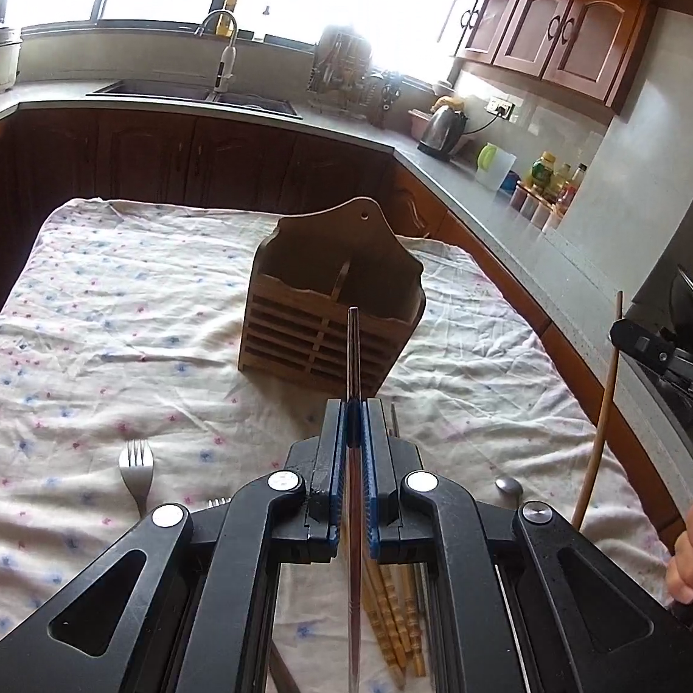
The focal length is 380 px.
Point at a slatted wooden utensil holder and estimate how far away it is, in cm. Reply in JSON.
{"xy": [328, 262], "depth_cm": 35.6}
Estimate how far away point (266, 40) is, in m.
1.41
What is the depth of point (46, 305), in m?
0.33
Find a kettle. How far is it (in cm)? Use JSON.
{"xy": [443, 130], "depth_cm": 134.6}
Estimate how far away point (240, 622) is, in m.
0.04
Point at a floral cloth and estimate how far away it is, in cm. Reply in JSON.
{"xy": [112, 341], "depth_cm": 33.0}
